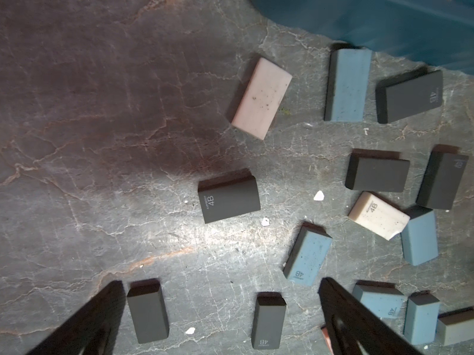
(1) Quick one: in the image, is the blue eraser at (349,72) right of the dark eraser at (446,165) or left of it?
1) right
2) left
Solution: 2)
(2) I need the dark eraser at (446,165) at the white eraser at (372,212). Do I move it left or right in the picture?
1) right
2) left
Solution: 2)
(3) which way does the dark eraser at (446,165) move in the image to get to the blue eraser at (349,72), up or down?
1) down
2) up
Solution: 2)
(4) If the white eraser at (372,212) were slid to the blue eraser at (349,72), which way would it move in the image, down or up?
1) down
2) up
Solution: 2)
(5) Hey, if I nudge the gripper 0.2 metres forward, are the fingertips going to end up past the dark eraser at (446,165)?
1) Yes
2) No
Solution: 1)
